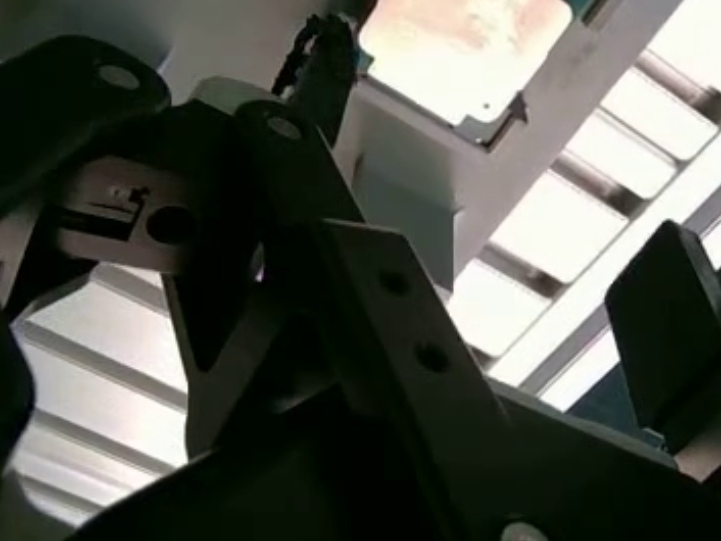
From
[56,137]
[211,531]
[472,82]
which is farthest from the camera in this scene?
[472,82]

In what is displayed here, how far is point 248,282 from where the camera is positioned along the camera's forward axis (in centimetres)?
10.9

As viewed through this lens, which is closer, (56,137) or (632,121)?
(56,137)

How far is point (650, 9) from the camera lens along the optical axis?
20.1 cm

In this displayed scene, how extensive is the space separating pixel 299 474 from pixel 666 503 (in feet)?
0.134

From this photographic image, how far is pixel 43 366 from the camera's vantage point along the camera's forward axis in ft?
1.012

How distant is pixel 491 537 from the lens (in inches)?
2.62

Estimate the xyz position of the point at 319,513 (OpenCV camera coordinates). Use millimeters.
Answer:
(-3, 21, 72)

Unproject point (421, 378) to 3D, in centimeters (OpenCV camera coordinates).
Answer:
(0.6, 1.0, 7.9)

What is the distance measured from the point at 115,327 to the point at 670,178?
7.66 inches

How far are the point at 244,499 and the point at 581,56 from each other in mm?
174

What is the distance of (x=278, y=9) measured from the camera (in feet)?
0.700

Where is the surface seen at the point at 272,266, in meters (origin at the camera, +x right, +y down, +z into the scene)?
(-0.010, -0.001, 0.099)

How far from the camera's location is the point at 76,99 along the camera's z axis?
100 millimetres

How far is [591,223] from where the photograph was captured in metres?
0.252

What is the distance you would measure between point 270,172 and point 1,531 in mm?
52

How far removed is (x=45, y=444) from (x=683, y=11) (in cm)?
28.1

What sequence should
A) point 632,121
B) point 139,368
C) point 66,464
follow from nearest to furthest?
point 632,121 → point 139,368 → point 66,464

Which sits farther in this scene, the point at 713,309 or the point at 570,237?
the point at 570,237

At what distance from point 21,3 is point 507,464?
19.9 centimetres

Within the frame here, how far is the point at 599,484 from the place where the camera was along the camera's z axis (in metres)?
0.085

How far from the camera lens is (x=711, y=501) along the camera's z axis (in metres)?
0.089

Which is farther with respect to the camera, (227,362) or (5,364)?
(227,362)
